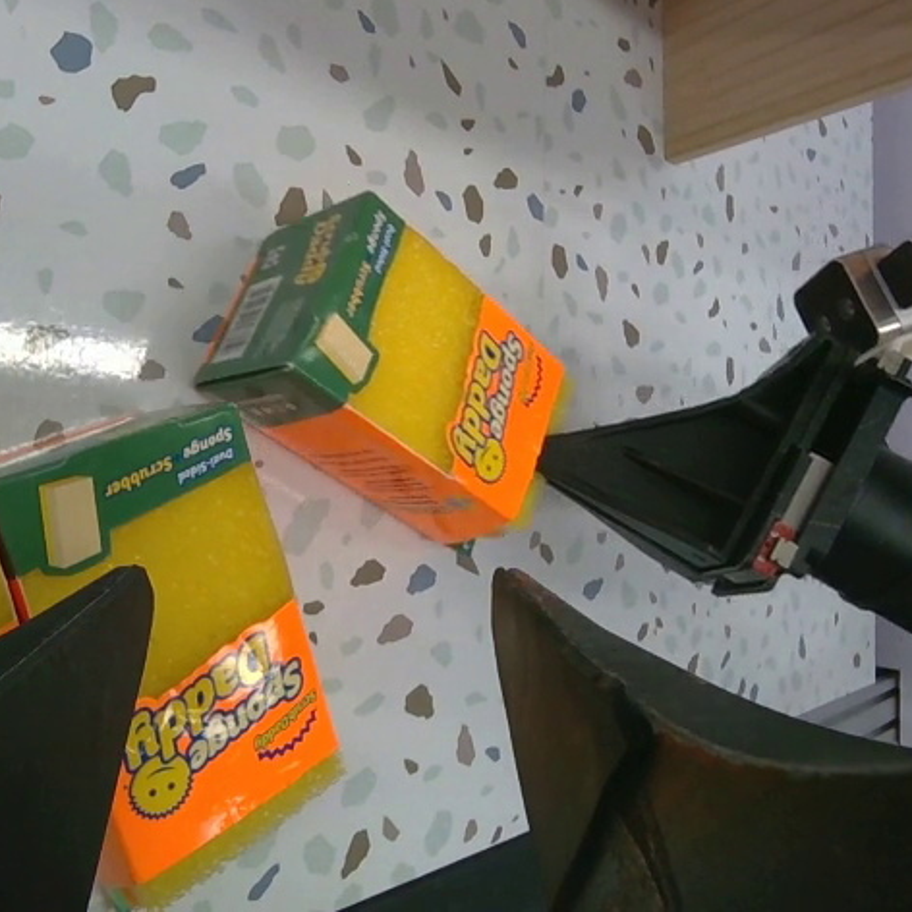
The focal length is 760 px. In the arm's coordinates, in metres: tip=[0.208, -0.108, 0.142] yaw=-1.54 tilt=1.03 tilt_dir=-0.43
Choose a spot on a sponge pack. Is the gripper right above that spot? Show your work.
Sponge pack: pixel (358, 346)
Going straight down, the gripper lands at: (175, 552)
Error right in the picture: about 0.059 m
Error up in the picture: about 0.061 m
Picture right, in the arm's axes = (cos(yaw), sin(yaw)) = (cos(-1.54), sin(-1.54)) = (0.031, -1.000)
Picture up, in the arm's axes = (-sin(yaw), cos(yaw)) = (1.000, 0.031)
Move = error right * picture right + error up * picture up = 0.059 * (0.031, -1.000) + 0.061 * (1.000, 0.031) = (0.063, -0.057) m
New position = tip + move = (0.208, -0.108) + (0.063, -0.057) = (0.271, -0.165) m
Distance to move = sqrt(0.063^2 + (-0.057)^2) = 0.085 m
Lined up (within 0.02 m)? 0.085 >= 0.02, so no
